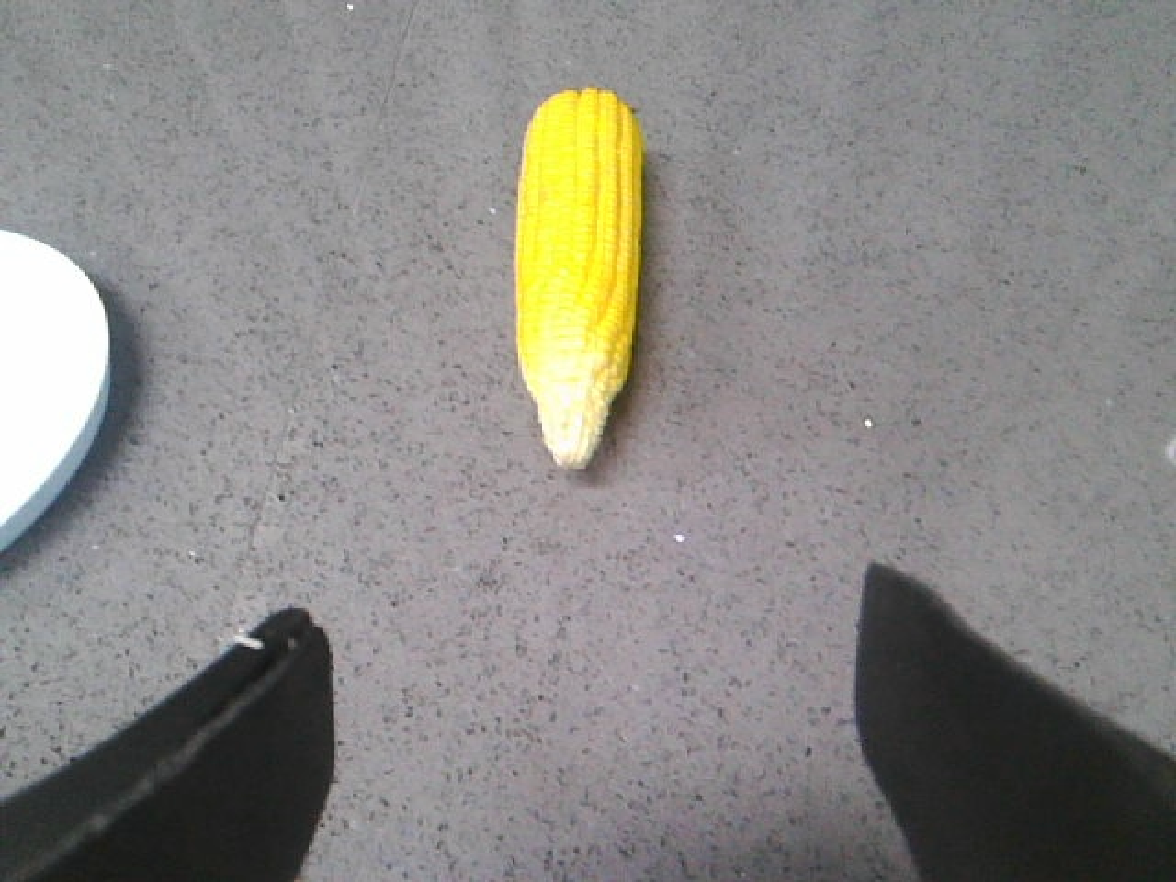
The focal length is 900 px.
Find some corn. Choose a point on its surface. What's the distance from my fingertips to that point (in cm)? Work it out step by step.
Where the fingertips would meet: at (605, 668), depth ~ 11.7 cm
Corn: at (577, 248), depth ~ 33.5 cm
Forward = object depth - fingertip depth = 33.5 - 11.7 = 21.8 cm
Right of the fingertips ~ -0.5 cm
Down from the fingertips ~ -9.5 cm
Straight-line distance = sqrt(forward**2 + right**2 + down**2) = sqrt(21.8**2 + (-0.5)**2 + (-9.5)**2) = 23.8 cm
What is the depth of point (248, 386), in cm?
35.7
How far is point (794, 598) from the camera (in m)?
0.300
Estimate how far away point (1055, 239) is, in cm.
39.5
